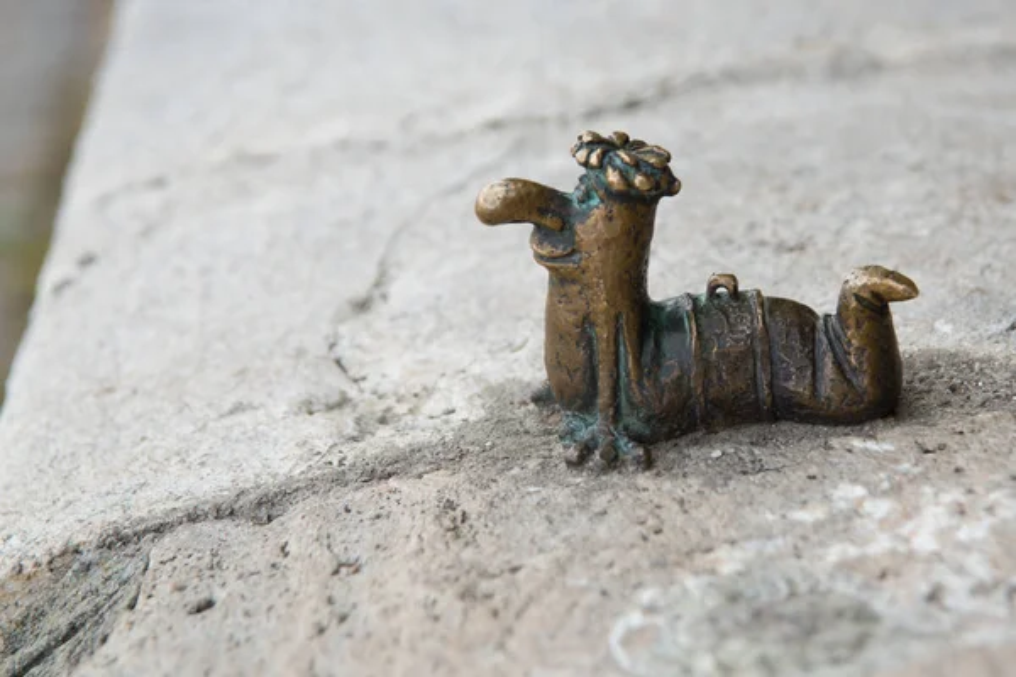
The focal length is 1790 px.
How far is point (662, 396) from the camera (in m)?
0.508
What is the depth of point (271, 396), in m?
0.597
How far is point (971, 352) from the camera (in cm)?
55.4
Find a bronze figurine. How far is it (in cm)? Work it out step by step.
Position in the image: (683, 335)
Edge pixels: (476, 214), (893, 410)
Span in the image = √((893 - 476)² + (410 - 214)²) = 461 px
Actual span ≈ 13.0 cm
Depth = focal length × actual span / span in the image = 1790 × 13.0 / 461 = 50.5 cm
